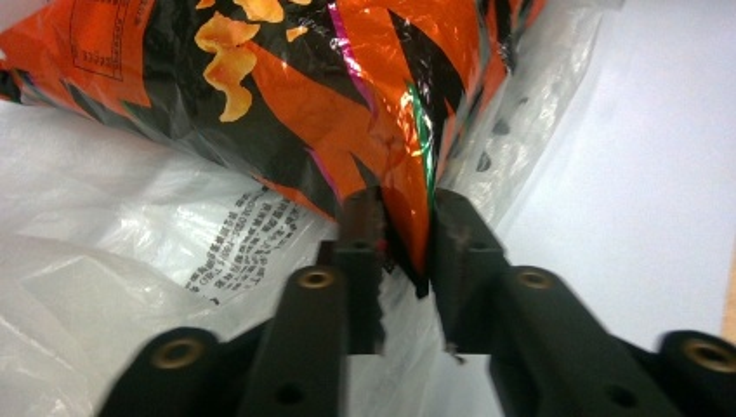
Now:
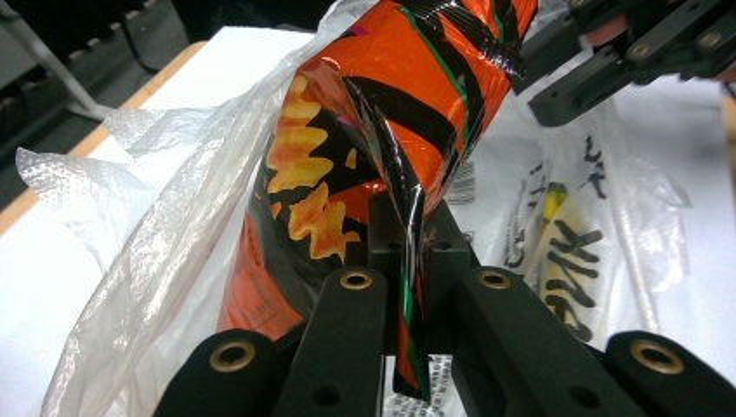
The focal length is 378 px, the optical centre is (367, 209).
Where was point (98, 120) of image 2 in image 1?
out of view
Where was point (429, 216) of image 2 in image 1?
on the gripper
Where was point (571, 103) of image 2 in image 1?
moved
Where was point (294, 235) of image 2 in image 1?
moved
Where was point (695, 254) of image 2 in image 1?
[696, 74]
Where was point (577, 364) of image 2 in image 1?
on the gripper
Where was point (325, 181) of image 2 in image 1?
moved
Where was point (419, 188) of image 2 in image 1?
moved
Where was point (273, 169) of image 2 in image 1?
out of view
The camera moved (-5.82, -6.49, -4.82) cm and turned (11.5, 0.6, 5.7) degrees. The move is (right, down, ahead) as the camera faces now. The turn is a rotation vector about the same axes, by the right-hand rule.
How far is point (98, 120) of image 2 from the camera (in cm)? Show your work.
In image 1: out of view, so can't triangulate
Estimated depth: about 147.0 cm
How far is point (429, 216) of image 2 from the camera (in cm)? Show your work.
In image 1: it moves with the camera, so can't triangulate
Estimated depth: about 9.4 cm
